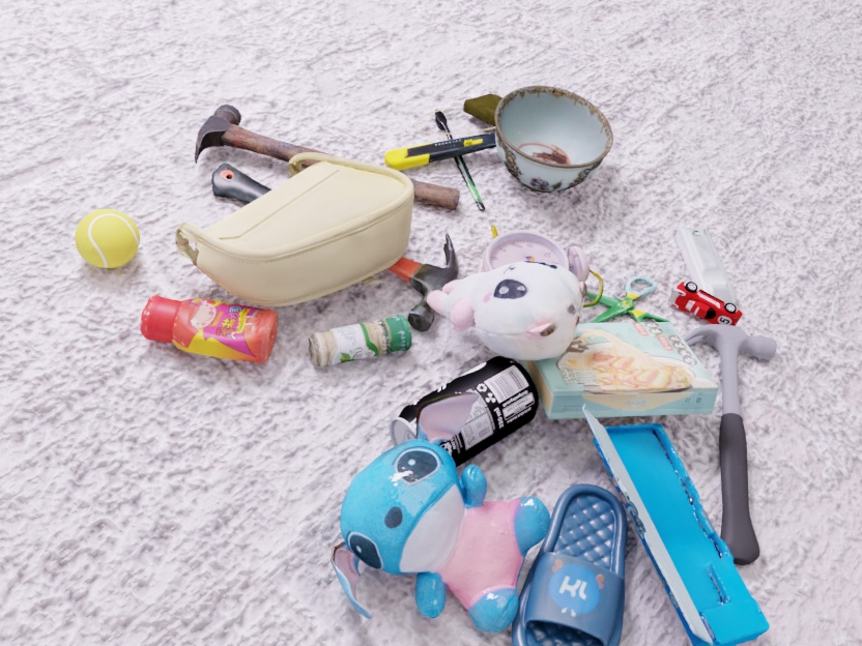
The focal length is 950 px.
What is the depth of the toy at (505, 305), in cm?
103.3
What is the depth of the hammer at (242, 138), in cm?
120.2
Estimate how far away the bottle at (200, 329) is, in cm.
100.7
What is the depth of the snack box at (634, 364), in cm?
107.4
